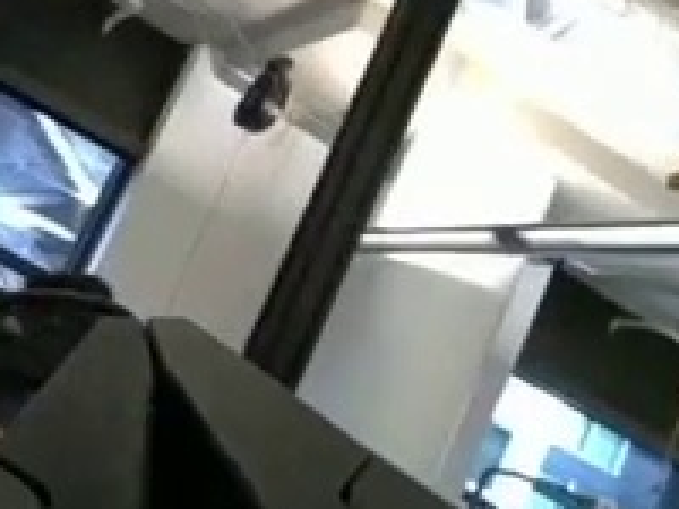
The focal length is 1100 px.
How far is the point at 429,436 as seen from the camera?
455.0 cm

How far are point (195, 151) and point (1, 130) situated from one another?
0.82 m

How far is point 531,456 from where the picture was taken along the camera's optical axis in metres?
5.01

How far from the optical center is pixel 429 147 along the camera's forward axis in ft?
13.31

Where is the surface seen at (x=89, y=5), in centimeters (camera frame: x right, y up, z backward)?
(-106.6, 107.8, -462.2)

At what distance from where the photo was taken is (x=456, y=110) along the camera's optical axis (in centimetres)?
407.4

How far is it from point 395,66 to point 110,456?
762 millimetres

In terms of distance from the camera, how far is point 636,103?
3460 mm

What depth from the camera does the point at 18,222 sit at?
440.8 centimetres

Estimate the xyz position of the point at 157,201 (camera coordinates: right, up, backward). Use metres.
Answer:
(-0.736, 0.210, -4.447)

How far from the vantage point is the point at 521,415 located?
5026mm

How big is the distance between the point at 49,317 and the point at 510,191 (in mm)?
3642

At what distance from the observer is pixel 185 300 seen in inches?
173.01

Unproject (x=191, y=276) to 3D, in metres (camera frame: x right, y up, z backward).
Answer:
(-0.595, -0.091, -4.426)

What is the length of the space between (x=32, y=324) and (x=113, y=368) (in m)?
0.46

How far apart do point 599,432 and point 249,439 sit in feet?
17.21

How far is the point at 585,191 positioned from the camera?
164.43 inches
